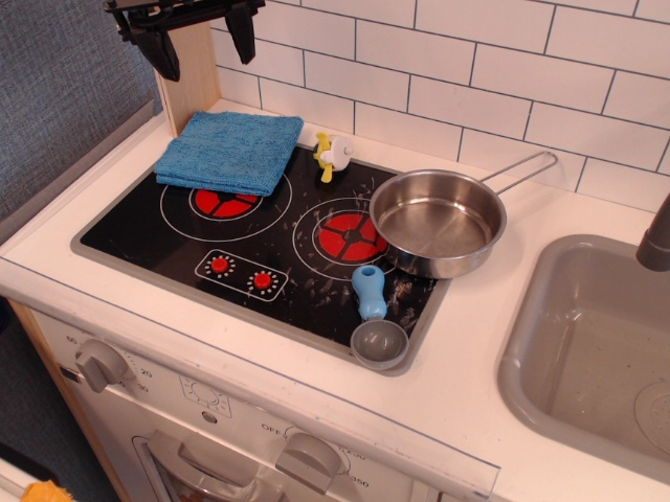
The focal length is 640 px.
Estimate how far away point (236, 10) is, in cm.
42.2
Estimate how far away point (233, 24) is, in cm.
43.1
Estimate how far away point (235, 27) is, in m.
0.433
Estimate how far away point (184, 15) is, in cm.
42.8
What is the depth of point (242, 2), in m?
0.421
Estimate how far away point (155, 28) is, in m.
0.433
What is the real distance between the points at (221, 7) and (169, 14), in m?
0.036
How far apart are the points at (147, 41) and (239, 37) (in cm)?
6.2
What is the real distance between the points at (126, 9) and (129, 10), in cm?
0.2
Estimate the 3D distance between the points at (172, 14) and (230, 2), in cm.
4.2
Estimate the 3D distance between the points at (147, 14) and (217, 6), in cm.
5.0
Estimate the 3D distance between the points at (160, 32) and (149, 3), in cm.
2.7
